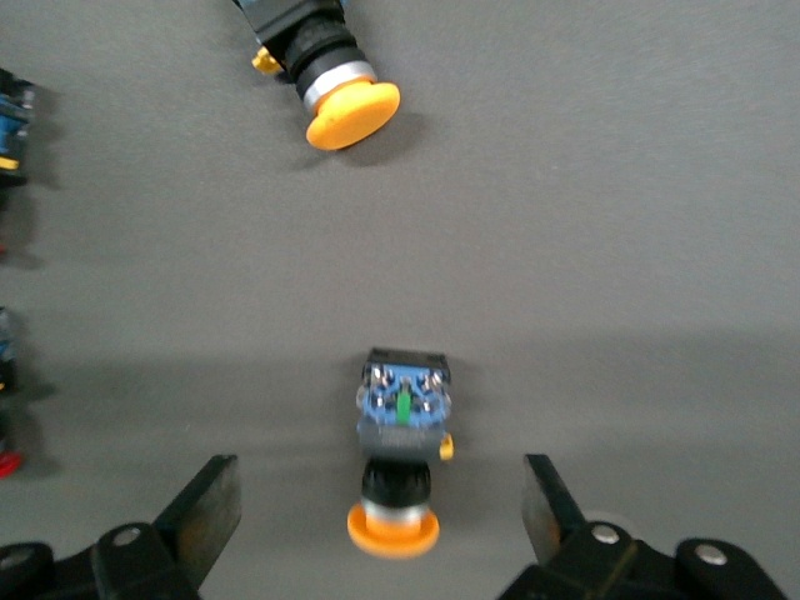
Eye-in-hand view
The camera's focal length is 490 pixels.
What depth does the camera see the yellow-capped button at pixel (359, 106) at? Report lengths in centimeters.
roughly 17.2 cm
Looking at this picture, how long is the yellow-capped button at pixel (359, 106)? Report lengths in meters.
roughly 0.037 m
